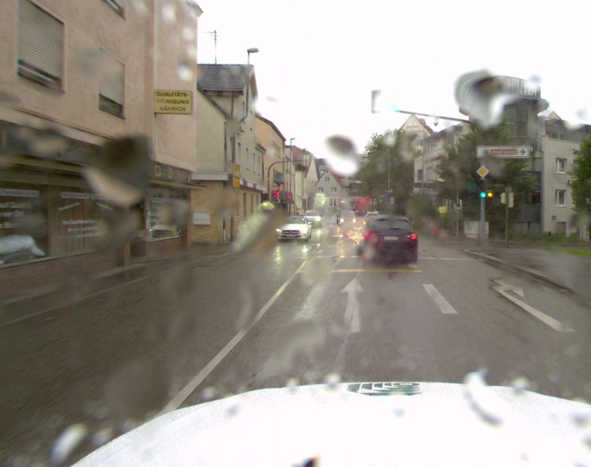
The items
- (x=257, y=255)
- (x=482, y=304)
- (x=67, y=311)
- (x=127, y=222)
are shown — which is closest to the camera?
(x=482, y=304)

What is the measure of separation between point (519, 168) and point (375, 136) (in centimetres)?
4047

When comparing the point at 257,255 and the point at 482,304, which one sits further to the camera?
the point at 257,255

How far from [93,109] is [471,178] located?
29.8 metres

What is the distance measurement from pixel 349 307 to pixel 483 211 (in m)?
32.4

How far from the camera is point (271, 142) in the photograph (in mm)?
42612

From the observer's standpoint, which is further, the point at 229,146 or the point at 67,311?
the point at 229,146

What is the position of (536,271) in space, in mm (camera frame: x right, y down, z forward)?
(6117, 974, 10402)

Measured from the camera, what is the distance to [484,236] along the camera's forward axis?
3621 cm

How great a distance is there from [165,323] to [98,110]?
23.9ft

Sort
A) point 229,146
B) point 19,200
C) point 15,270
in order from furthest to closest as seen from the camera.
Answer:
point 229,146
point 19,200
point 15,270

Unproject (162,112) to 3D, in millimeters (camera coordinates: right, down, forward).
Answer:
(-4113, -3857, 15227)

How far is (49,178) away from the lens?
1049 centimetres

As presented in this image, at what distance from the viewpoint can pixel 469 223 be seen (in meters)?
36.2

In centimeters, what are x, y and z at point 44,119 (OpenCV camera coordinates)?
(-471, -220, 958)

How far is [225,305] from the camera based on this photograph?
8.09 m

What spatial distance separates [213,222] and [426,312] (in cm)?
1864

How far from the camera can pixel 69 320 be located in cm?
751

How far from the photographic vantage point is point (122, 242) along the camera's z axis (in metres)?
13.4

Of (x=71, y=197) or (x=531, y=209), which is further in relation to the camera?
(x=531, y=209)

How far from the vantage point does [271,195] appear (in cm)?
4266

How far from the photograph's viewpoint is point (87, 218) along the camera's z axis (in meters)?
13.3

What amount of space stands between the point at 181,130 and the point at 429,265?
33.4 ft
